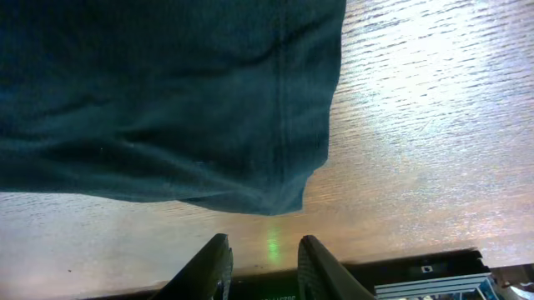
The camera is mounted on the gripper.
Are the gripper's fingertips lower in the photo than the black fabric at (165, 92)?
Yes.
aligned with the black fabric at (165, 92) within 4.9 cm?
No.
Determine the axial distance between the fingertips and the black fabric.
3.6 cm.
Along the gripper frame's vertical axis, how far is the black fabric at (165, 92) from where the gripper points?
Up: 4.7 cm.
